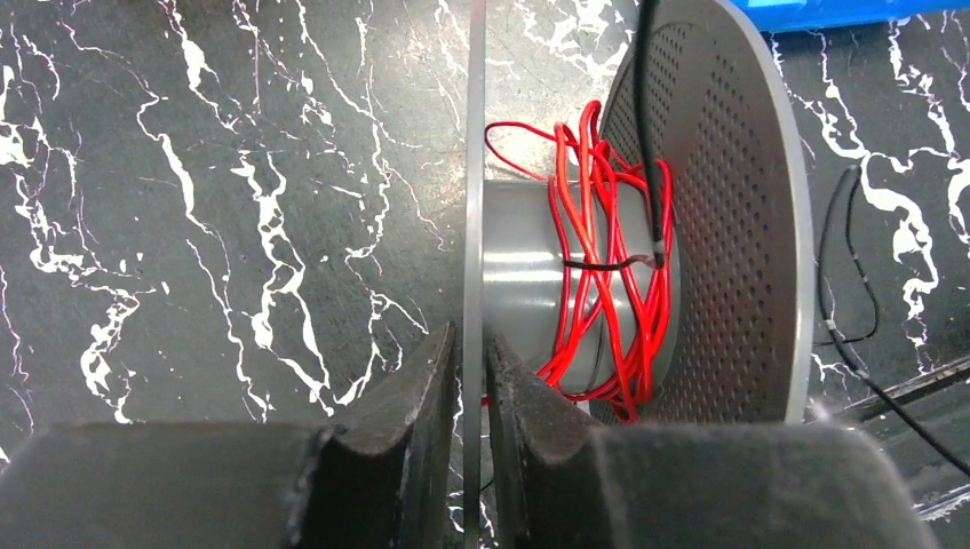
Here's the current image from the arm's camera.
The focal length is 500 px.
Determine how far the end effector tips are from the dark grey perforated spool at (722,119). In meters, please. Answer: 0.089
